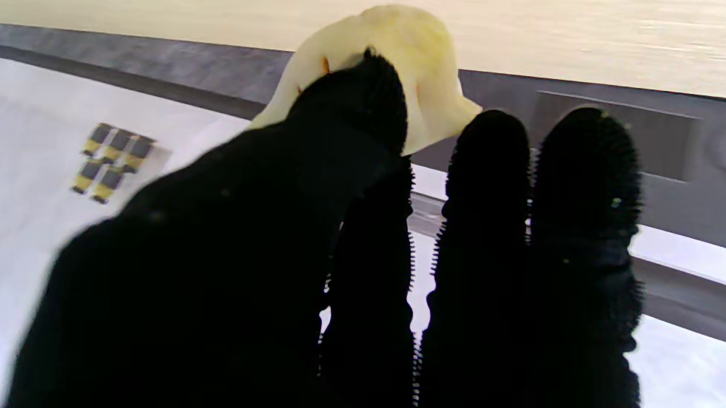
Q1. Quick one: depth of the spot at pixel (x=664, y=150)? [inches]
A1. around 12.8 in

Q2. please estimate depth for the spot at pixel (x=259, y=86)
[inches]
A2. around 17.0 in

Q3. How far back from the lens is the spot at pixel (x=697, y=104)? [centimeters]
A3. around 32.3 cm

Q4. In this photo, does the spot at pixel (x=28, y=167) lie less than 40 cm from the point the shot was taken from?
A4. no

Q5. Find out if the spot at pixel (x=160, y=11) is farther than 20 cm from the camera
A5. yes

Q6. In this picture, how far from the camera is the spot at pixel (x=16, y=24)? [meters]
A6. around 0.607 m

